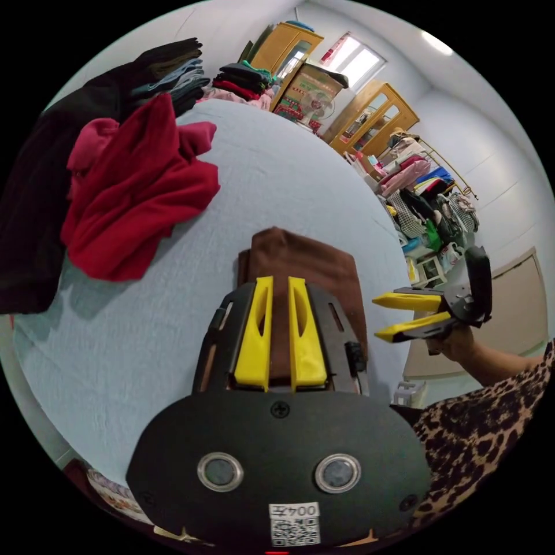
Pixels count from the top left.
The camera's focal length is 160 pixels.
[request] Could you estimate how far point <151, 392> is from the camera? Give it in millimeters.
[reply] 167 millimeters.
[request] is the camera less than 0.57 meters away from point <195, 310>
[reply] Yep.
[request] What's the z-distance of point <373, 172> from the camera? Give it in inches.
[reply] 94.2 inches.
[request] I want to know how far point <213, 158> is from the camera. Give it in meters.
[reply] 0.381 meters.
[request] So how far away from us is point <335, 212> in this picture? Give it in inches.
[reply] 21.6 inches.
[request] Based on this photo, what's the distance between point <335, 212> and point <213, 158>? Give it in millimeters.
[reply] 457 millimeters.
